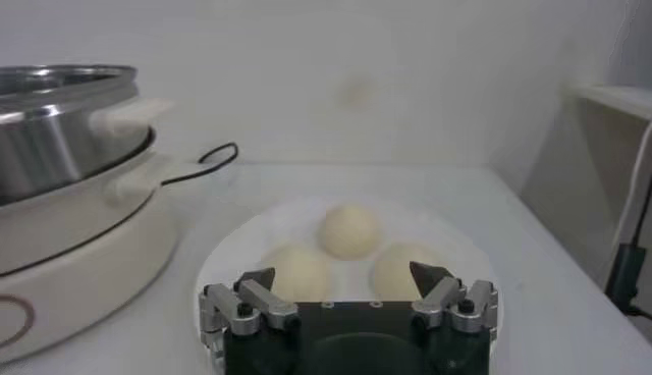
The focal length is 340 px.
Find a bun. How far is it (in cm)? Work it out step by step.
Pixel: (349, 229)
Edges: (323, 219), (377, 246)
Apparent size = sqrt((377 - 323)**2 + (246 - 219)**2) = 60 px
Real size ~ 8.3 cm
Depth = focal length * real size / apparent size = 340 * 8.3 / 60 = 47.0 cm
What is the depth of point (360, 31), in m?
0.562
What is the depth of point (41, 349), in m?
0.322
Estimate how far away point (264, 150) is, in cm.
67.1
